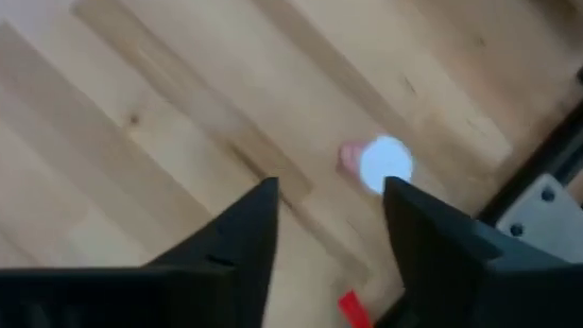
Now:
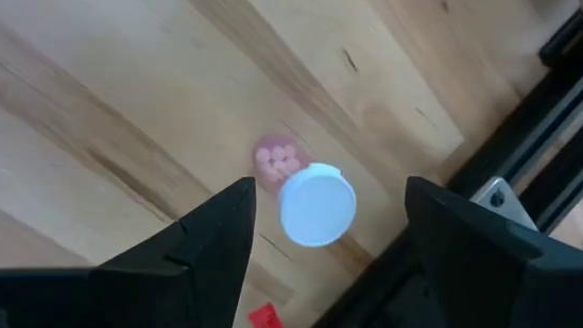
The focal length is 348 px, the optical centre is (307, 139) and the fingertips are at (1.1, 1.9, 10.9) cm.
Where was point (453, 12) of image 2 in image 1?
[489, 45]
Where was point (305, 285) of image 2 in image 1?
[378, 264]
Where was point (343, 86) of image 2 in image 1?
[405, 104]
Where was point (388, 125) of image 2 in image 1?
[442, 133]
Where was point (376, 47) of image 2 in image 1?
[429, 74]
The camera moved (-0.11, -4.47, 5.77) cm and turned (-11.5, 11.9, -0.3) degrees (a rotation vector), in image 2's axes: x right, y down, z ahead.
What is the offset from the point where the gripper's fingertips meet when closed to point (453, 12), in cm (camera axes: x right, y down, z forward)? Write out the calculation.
Match in image 1: (489, 45)
Lens distortion: small
Without the rotation = (489, 45) rotated by (11.5, -11.9, 0.3) degrees = (415, -23)
Parallax in x = 415 − 453 = -38 px
Pixels from centre = 415 − 307 = 108 px
Depth = (focal length × move right − pixels from centre × move ahead) / parallax = (348 × (-0.11) − 108 × 5.77) / (-38) = (-38.28 − 623.16) / (-38) = -661.44 / (-38) = 17.4 cm
Right of the camera = (x − centre x) × depth / focal length = (453 − 307) × 17.4 / 348 = 7.3 cm
Down from the camera = (y − centre y) × depth / focal length = (12 − 139) × 17.4 / 348 = -6.3 cm
From the fingertips = (right, down, depth) − fingertips = (7.3, -6.3, 17.4) − (1.1, 1.9, 10.9) = (6.2, -8.2, 6.5) cm
Would the fingertips close on that exact spot? no
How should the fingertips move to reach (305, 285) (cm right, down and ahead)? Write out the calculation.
Match in image 1: (378, 264)
Lens distortion: small
Without the rotation = (378, 264) rotated by (11.5, -11.9, 0.3) degrees = (302, 188)
Parallax in y = 188 − 285 = -97 px
Pixels from centre = 188 − 139 = 49 px
Depth = (focal length × move down − pixels from centre × move ahead) / parallax = (348 × (-4.47) − 49 × 5.77) / (-97) = (-1555.56 − 282.73) / (-97) = -1838.29 / (-97) = 19.0 cm
Right of the camera = (x − centre x) × depth / focal length = (305 − 307) × 19.0 / 348 = -0.1 cm
Down from the camera = (y − centre y) × depth / focal length = (285 − 139) × 19.0 / 348 = 8.0 cm
From the fingertips = (right, down, depth) − fingertips = (-0.1, 8.0, 19.0) − (1.1, 1.9, 10.9) = (-1.2, 6.1, 8.1) cm
Would the fingertips close on that exact spot? no
